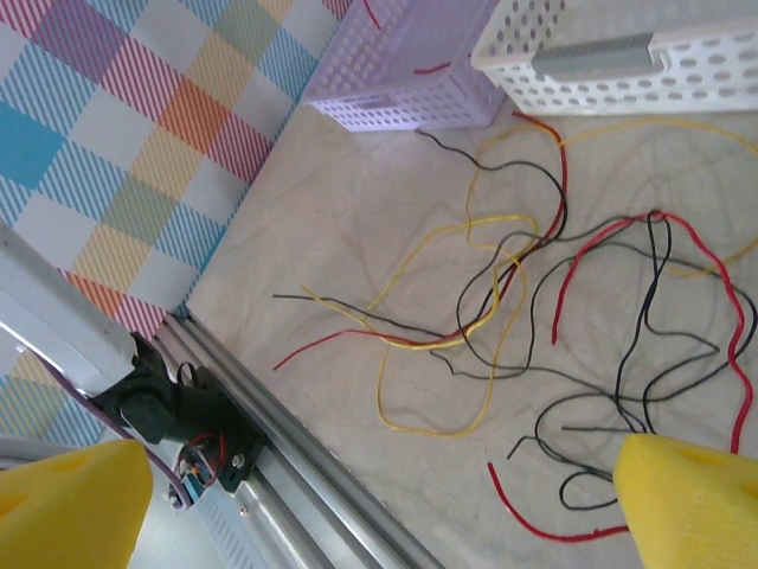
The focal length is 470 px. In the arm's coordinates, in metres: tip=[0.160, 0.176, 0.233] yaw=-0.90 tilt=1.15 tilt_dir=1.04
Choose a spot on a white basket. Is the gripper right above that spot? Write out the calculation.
White basket: at (564, 56)
Where the gripper would land: (653, 532)
Offset right in the picture ≈ 0.046 m, ignoring height (the point only appears left of the landing spot because of the viewpoint)
Offset up in the picture ≈ 0.274 m
Picture right, in the arm's axes = (cos(yaw), sin(yaw)) = (cos(-0.90), sin(-0.90)) = (0.622, -0.783)
Picture up, in the arm's axes = (-sin(yaw), cos(yaw)) = (0.783, 0.622)
Move = offset right * picture right + offset up * picture up = 0.046 * (0.622, -0.783) + 0.274 * (0.783, 0.622) = (0.243, 0.134) m
New position = tip + move = (0.160, 0.176) + (0.243, 0.134) = (0.403, 0.310) m
Length of the move = sqrt(0.243^2 + 0.134^2) = 0.277 m
Lined up (within 0.02 m)? 0.277 >= 0.02, so no
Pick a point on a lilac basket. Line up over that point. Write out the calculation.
Lilac basket: at (372, 95)
Where the gripper would land: (653, 532)
Offset right in the picture ≈ -0.127 m
Offset up in the picture ≈ 0.395 m
Picture right, in the arm's axes = (cos(yaw), sin(yaw)) = (cos(-0.90), sin(-0.90)) = (0.622, -0.783)
Picture up, in the arm's axes = (-sin(yaw), cos(yaw)) = (0.783, 0.622)
Move = offset right * picture right + offset up * picture up = -0.127 * (0.622, -0.783) + 0.395 * (0.783, 0.622) = (0.230, 0.345) m
New position = tip + move = (0.160, 0.176) + (0.230, 0.345) = (0.390, 0.521) m
Length of the move = sqrt(0.230^2 + 0.345^2) = 0.415 m
Lined up before the move (within 0.02 m)? 0.415 >= 0.02, so no
